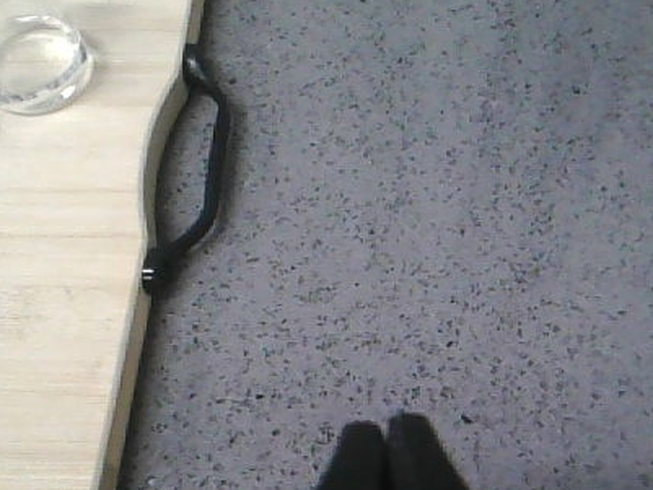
- What distance separates the spot at 393,23 from the camera (millimetres)? Roughly is fine. Just the number.
= 361
- Guess how far the spot at 588,17 is from the lens. Give it in millimetres. Roughly is fine. Just the number.
= 351
- Checking: how far is the speckled grey stone countertop at pixel 598,214 from my camera right now (millimetres)? Roughly is fine. Just the number.
= 303
